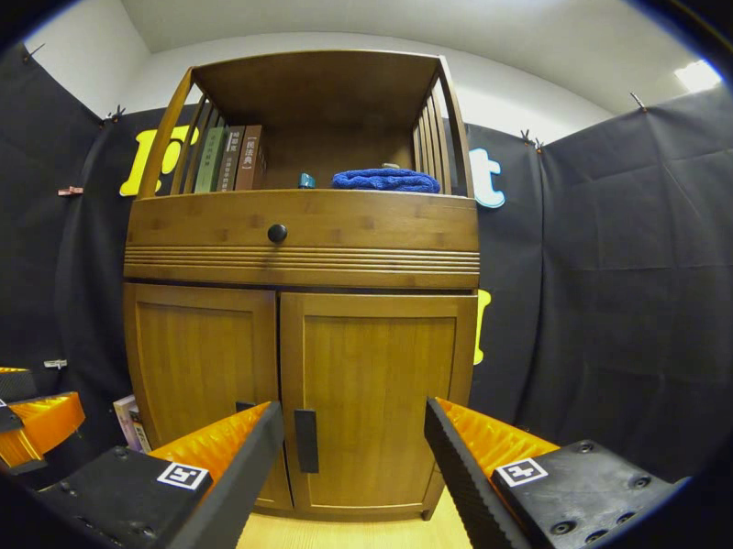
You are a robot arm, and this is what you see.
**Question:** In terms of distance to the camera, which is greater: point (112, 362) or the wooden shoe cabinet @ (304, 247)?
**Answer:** Point (112, 362) is farther.

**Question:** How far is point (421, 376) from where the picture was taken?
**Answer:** Looks like 38.2 centimeters.

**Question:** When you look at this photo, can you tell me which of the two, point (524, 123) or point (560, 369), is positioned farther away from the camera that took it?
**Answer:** Point (524, 123) sits farther back.

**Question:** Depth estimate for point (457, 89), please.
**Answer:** Approximately 112.8 centimeters.

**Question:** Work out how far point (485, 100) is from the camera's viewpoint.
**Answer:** I'd estimate 115.2 centimeters.

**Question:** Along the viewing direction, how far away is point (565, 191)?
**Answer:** Estimated at 101.0 centimeters.

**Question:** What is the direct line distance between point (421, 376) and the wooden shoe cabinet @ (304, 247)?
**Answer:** Just about 25.7 centimeters.

